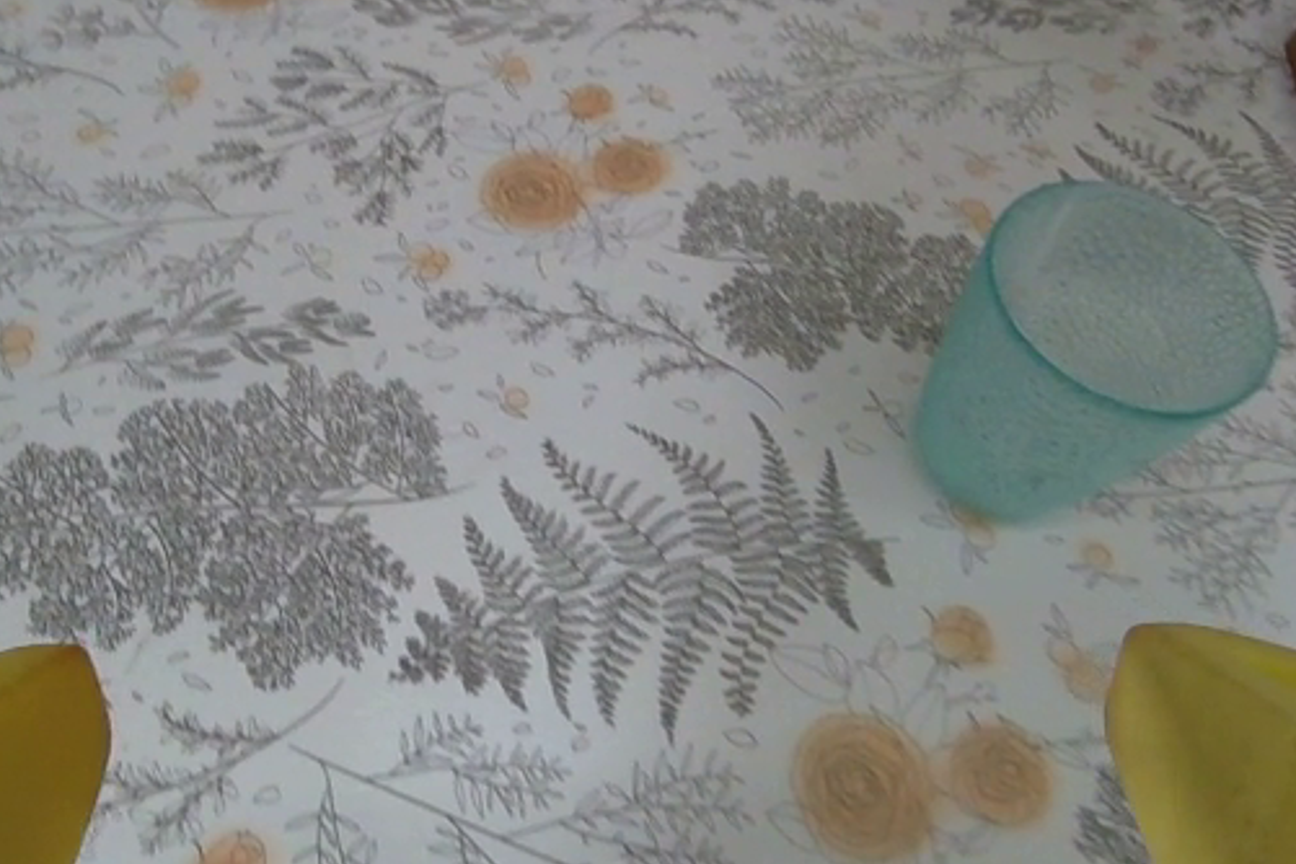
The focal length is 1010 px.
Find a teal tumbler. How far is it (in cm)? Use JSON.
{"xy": [1108, 327], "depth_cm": 30.5}
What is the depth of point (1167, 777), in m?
0.09
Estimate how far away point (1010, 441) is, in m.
0.28
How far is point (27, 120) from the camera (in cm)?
40.6
